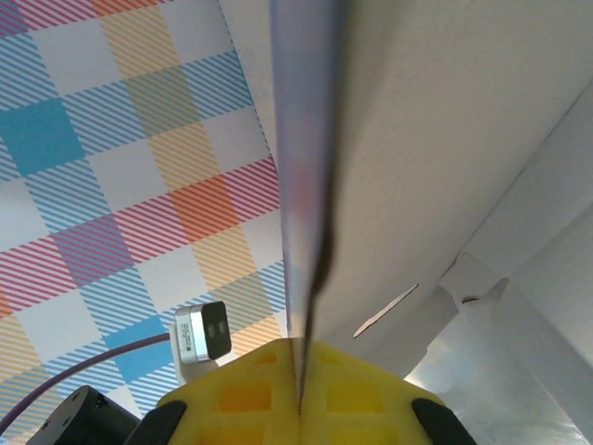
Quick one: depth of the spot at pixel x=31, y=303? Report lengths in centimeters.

It's roughly 52.2 centimeters from the lens.

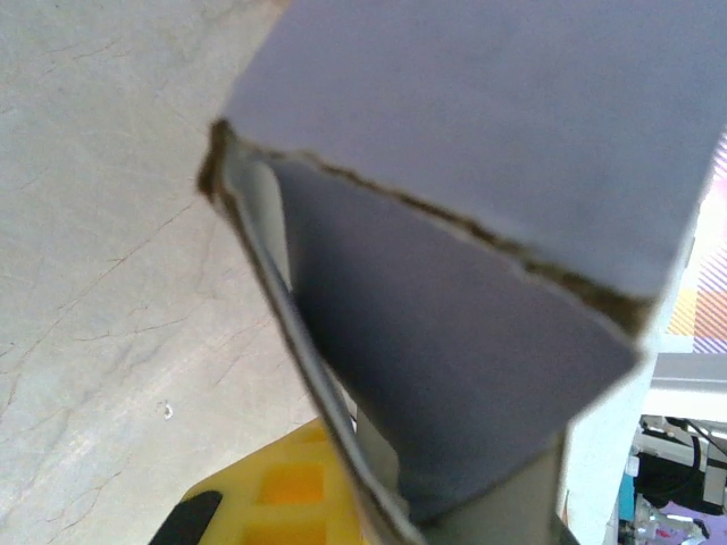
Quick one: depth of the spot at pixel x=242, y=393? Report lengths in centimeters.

It's roughly 30.3 centimeters from the lens.

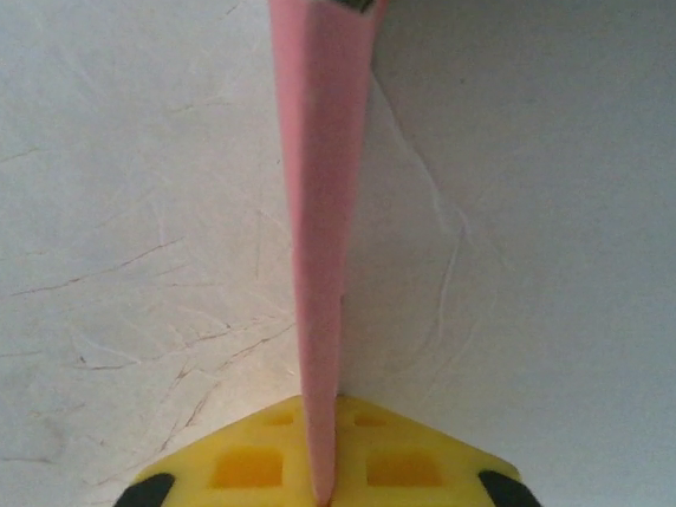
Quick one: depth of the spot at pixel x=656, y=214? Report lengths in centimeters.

It's roughly 13.0 centimeters from the lens.

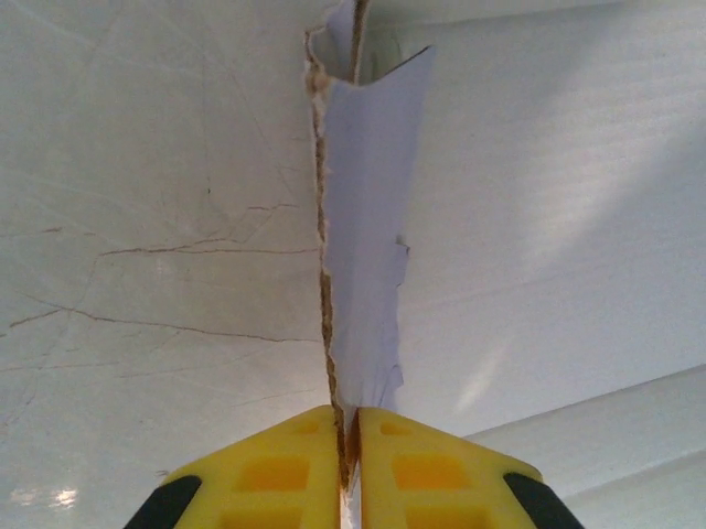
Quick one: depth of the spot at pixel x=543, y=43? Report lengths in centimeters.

It's roughly 8.0 centimeters from the lens.

